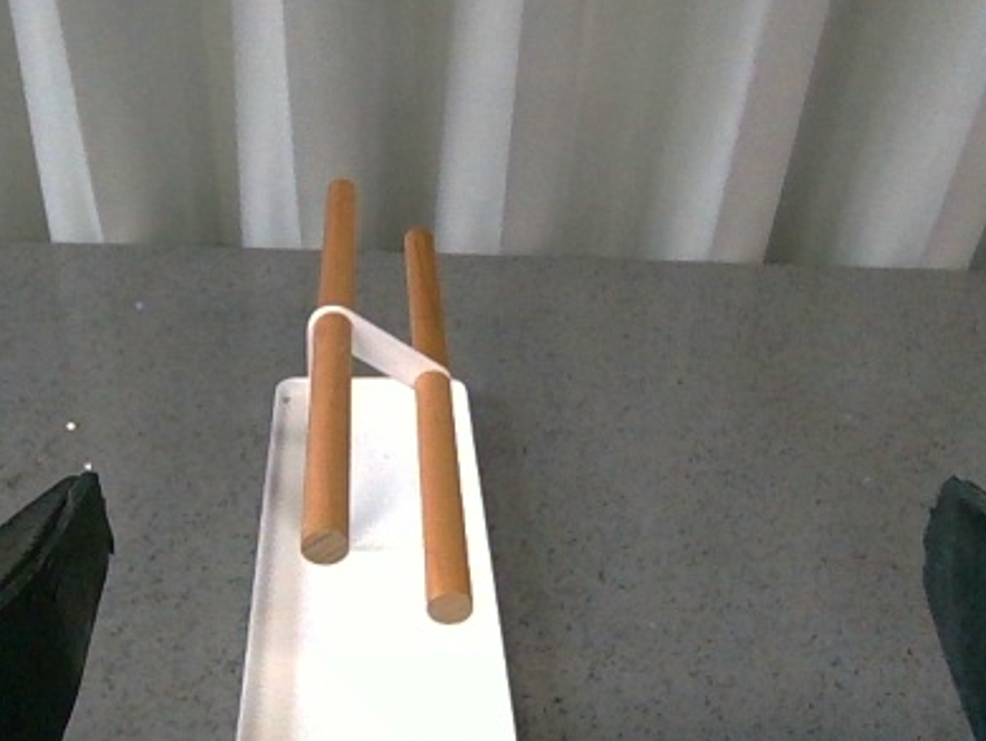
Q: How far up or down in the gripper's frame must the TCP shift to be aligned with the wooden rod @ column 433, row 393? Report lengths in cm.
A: down: 16.4 centimeters
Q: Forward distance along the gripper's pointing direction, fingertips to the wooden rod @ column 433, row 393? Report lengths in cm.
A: 25.8 centimeters
